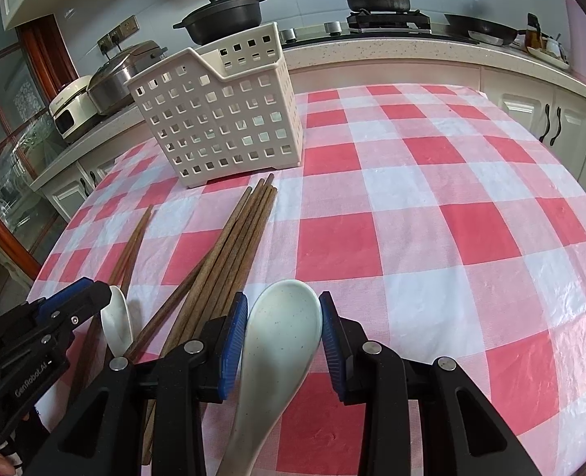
which nearer the surface at x=326, y=380 or the surface at x=451, y=164: the surface at x=326, y=380
depth diff the surface at x=225, y=157 - the surface at x=257, y=316: 12.9 cm
camera depth of the surface at x=291, y=304: 11.4 cm
